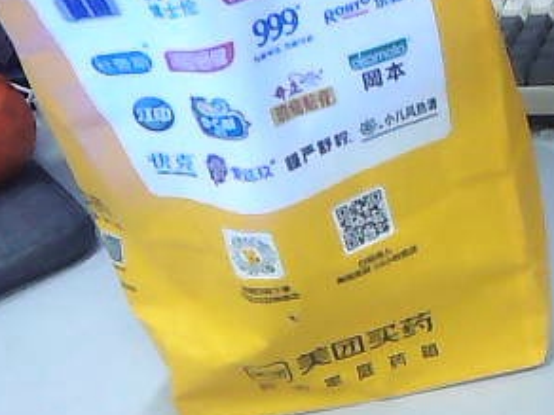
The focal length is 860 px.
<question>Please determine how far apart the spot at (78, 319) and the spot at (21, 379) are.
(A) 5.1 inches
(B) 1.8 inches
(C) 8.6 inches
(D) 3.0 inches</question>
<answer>(B)</answer>
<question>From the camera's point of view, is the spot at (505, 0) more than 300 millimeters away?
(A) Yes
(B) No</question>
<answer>(A)</answer>
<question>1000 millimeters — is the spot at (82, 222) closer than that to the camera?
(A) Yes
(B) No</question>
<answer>(A)</answer>
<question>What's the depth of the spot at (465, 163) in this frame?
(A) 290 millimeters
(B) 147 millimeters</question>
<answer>(A)</answer>
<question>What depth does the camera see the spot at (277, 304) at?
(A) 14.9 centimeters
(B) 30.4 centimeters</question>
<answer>(B)</answer>
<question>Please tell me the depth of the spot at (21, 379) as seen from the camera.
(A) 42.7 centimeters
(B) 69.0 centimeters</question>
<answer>(A)</answer>
